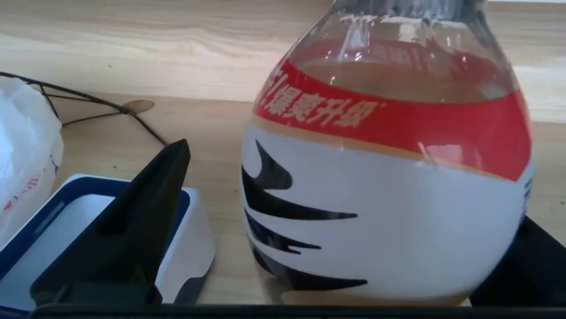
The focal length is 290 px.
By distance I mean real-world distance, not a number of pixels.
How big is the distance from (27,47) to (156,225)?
51.1 cm

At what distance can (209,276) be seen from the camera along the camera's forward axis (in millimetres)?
215

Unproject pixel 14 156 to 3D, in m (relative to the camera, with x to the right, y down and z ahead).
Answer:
(-0.223, -0.002, 0.241)

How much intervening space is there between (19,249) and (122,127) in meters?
0.261

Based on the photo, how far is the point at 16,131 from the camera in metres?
0.256

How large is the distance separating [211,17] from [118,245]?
1.183ft

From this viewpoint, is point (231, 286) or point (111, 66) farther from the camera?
point (111, 66)

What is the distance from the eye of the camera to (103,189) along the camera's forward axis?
0.190 metres

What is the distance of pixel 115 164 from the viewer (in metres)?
0.327

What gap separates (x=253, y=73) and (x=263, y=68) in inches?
0.65

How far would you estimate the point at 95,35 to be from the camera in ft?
1.312

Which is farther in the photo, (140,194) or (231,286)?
(231,286)

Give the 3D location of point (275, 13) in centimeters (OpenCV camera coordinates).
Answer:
(-0.9, -17.8, 35.6)

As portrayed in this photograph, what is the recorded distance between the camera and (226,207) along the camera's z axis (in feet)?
0.891

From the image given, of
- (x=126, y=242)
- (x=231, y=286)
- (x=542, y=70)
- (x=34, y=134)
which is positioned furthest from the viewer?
(x=542, y=70)

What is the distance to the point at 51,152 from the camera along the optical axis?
0.276 metres

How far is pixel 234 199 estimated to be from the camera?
0.280m

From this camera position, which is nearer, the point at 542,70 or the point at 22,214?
the point at 22,214

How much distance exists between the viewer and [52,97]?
1.431ft

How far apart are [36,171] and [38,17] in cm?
27.3

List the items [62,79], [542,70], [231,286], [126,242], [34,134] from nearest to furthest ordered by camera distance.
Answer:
1. [126,242]
2. [231,286]
3. [34,134]
4. [542,70]
5. [62,79]

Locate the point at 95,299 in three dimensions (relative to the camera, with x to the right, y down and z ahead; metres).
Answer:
(-0.039, 0.029, 0.060)

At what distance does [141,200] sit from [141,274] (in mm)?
21
